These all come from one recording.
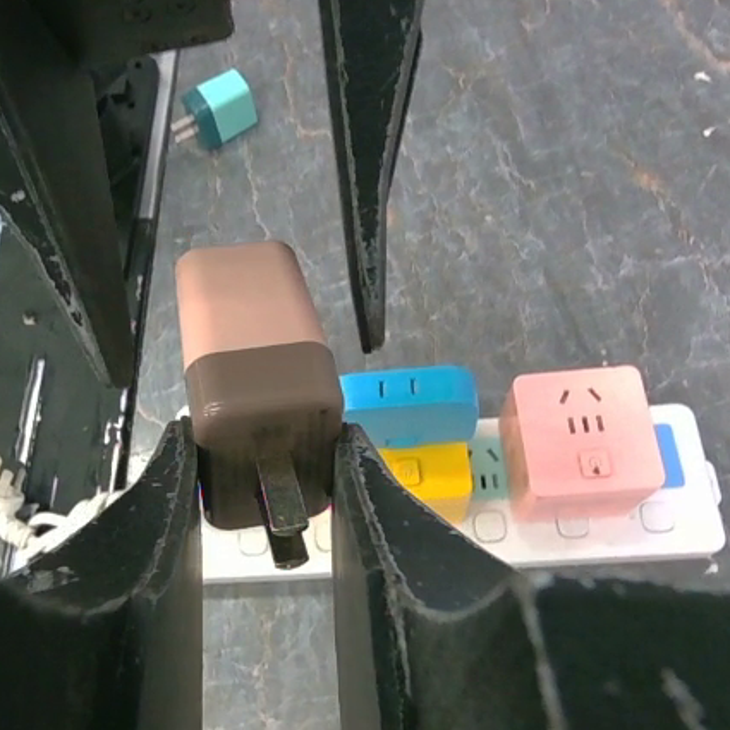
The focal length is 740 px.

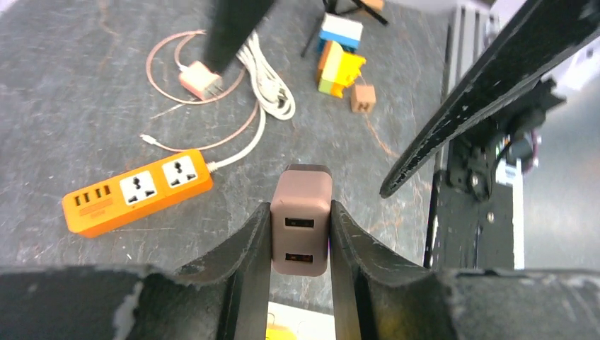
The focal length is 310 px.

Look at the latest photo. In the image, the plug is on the left.
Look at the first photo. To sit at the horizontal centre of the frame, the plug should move right.
